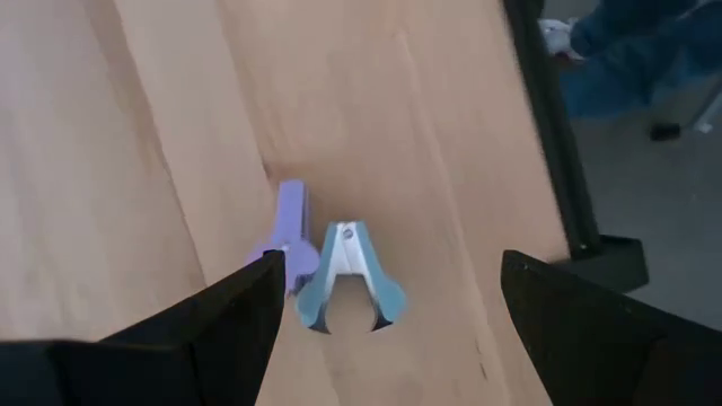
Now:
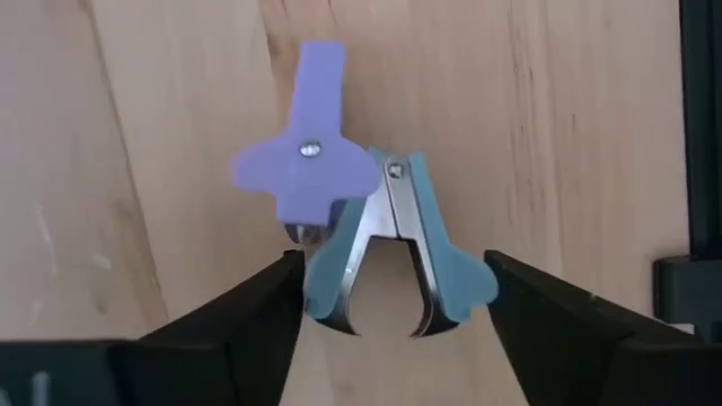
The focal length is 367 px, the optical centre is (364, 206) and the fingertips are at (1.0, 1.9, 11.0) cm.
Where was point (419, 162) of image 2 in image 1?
[361, 228]
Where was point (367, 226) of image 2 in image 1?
[333, 268]
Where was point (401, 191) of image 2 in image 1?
[351, 245]
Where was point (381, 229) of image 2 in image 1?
[342, 270]
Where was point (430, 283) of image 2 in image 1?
[374, 299]
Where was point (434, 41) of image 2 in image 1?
[365, 149]
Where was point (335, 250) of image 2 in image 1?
[311, 285]
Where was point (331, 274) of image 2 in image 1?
[310, 299]
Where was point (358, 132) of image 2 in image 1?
[326, 206]
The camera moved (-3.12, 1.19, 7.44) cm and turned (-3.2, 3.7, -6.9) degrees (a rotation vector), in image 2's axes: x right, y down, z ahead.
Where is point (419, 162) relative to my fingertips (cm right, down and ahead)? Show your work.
Same point in image 1: (361, 228)
Lens distortion: small
With the camera's turn undone = (361, 228) rotated by (3.2, -3.7, 6.9) degrees = (336, 206)
Disparity in x = 336 - 419 = -83 px
Pixels from centre = 336 - 364 = -28 px
Depth = (focal length * move right - pixels from centre * move ahead) / disparity = (367 * (-3.12) - (-28) * 7.44) / (-83) = (-1145.04 - (-208.32)) / (-83) = -936.72 / (-83) = 11.3 cm
Right of the camera = (x - centre x) * depth / focal length = (419 - 364) * 11.3 / 367 = 1.7 cm
Down from the camera = (y - centre y) * depth / focal length = (162 - 206) * 11.3 / 367 = -1.4 cm
From the fingertips = (right, down, depth) - fingertips = (1.7, -1.4, 11.3) - (1.0, 1.9, 11.0) = (0.7, -3.3, 0.3) cm
Between the fingers? no
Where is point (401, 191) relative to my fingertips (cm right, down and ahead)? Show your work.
Same point in image 1: (351, 245)
Lens distortion: small
With the camera's turn undone = (351, 245) rotated by (3.2, -3.7, 6.9) degrees = (324, 221)
Disparity in x = 324 - 401 = -77 px
Pixels from centre = 324 - 364 = -40 px
Depth = (focal length * move right - pixels from centre * move ahead) / disparity = (367 * (-3.12) - (-40) * 7.44) / (-77) = (-1145.04 - (-297.6)) / (-77) = -847.44 / (-77) = 11.0 cm
Right of the camera = (x - centre x) * depth / focal length = (401 - 364) * 11.0 / 367 = 1.1 cm
Down from the camera = (y - centre y) * depth / focal length = (191 - 206) * 11.0 / 367 = -0.4 cm
From the fingertips = (right, down, depth) - fingertips = (1.1, -0.4, 11.0) - (1.0, 1.9, 11.0) = (0.1, -2.3, 0.0) cm
Between the fingers? no
